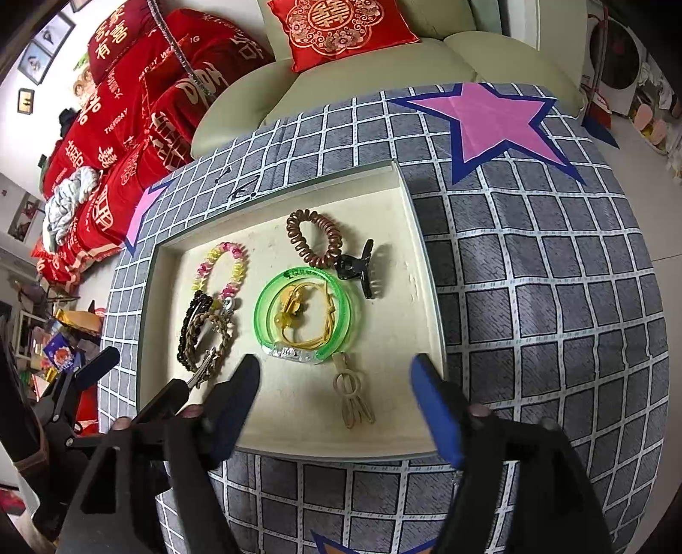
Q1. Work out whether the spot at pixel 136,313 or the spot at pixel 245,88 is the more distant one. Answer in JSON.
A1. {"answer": "spot at pixel 245,88"}

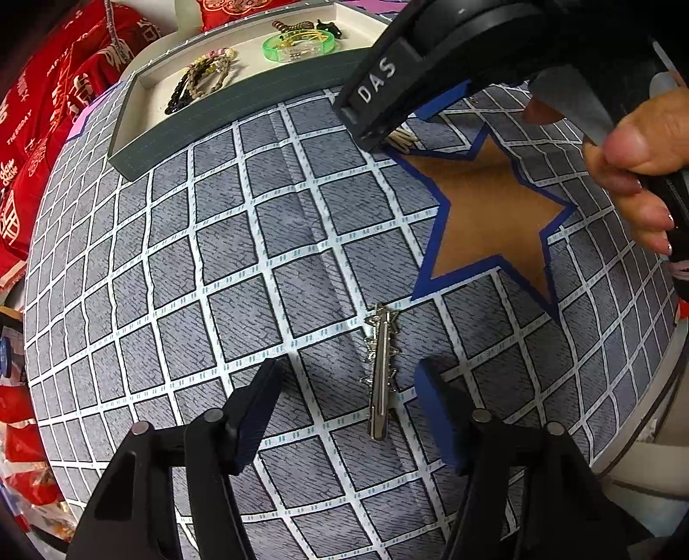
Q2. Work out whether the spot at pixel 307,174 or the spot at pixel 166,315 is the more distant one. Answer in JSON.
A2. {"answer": "spot at pixel 307,174"}

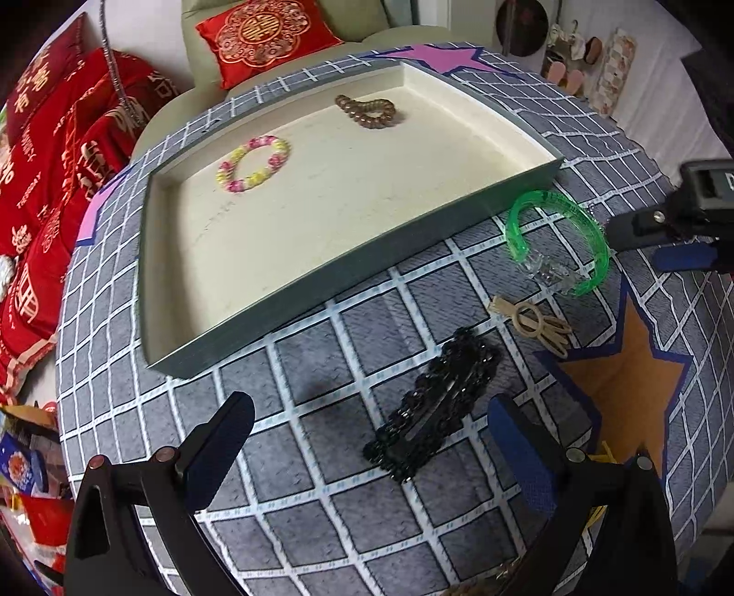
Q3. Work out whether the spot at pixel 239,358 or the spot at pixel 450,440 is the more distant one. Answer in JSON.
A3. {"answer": "spot at pixel 239,358"}

